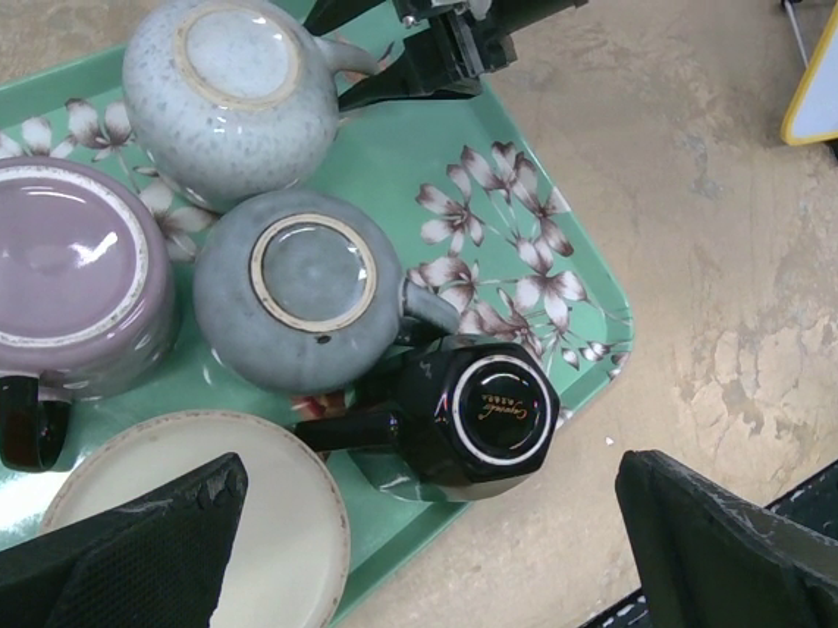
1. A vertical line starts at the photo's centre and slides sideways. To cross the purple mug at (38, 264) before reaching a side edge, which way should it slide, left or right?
Left.
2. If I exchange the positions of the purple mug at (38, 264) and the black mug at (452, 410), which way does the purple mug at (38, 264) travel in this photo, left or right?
Right.
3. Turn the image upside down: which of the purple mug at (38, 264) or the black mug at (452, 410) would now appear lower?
The purple mug.
